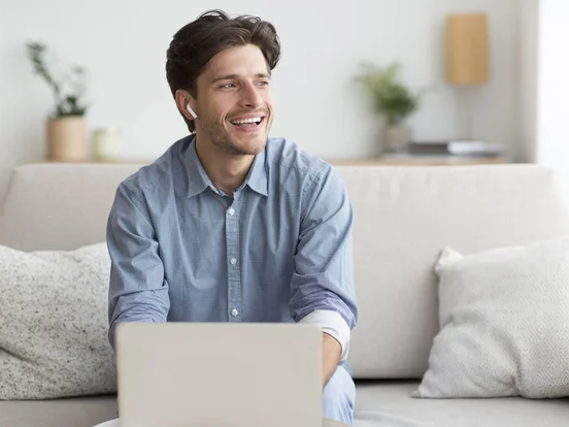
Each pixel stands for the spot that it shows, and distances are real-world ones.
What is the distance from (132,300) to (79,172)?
2.42ft

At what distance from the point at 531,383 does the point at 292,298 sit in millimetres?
627

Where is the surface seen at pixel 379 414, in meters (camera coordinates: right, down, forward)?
(0.22, 0.47, 2.35)

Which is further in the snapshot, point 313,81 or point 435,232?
point 313,81

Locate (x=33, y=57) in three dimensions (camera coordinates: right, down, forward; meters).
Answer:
(-1.29, -0.80, 5.18)

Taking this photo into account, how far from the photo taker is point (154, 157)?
5271 millimetres

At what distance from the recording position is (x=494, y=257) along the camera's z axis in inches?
102

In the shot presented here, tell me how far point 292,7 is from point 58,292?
120 inches

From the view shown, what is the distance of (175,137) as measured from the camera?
5294 millimetres

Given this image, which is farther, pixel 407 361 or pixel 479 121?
pixel 479 121

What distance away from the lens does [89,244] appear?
8.95 ft

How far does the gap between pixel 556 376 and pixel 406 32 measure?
10.3 ft

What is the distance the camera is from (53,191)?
110 inches

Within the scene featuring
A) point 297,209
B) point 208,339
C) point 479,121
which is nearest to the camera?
point 208,339

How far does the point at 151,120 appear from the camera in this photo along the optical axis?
5283 mm

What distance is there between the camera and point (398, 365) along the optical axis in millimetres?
2646

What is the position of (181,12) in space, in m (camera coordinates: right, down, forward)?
(-0.53, -1.04, 5.23)

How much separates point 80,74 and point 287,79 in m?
1.08

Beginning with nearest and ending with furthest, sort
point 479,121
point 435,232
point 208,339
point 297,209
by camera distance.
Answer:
point 208,339 → point 297,209 → point 435,232 → point 479,121

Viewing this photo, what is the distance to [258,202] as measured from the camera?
2334 mm

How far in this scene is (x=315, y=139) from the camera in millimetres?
5277

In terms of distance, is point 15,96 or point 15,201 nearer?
point 15,201

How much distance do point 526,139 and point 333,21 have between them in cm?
118
